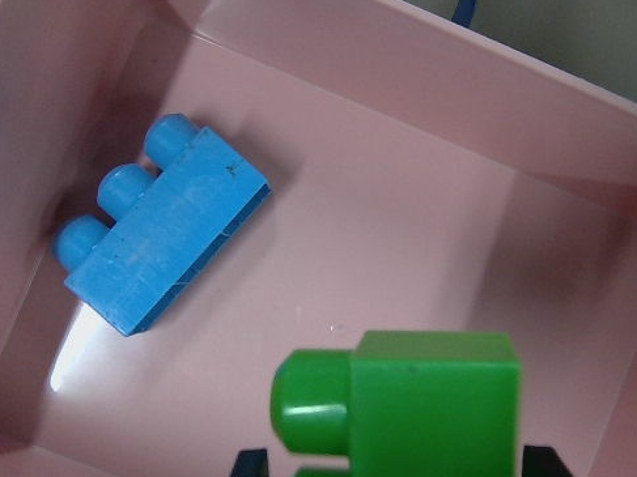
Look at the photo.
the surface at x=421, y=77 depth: 258 mm
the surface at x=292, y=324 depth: 309 mm
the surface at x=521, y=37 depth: 322 mm
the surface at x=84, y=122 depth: 303 mm
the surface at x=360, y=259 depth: 311 mm
